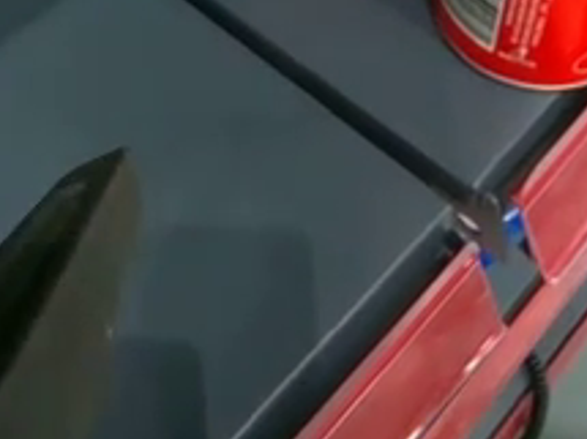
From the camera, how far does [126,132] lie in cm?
26.4

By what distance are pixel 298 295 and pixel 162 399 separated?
0.139 ft

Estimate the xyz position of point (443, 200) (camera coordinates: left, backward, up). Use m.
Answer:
(-0.042, -0.250, 0.005)

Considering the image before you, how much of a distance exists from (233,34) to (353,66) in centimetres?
3.9

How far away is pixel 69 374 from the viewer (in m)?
0.106

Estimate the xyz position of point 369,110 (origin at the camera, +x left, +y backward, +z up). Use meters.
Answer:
(-0.023, -0.263, 0.031)

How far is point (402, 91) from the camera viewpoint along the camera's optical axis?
0.868ft

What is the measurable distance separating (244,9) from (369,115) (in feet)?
0.175

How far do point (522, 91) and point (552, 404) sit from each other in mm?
929

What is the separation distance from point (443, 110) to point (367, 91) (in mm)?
23

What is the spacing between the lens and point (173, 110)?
0.267m

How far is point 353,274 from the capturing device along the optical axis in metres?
0.241

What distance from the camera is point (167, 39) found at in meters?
0.277

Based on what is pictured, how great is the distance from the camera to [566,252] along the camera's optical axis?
0.278 metres

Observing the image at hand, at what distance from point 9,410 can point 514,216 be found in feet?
0.604

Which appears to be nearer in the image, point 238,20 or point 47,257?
point 47,257

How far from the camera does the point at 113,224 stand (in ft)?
0.395

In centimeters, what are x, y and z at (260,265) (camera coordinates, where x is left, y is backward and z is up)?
(0.8, -24.4, -1.3)

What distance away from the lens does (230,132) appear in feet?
0.860
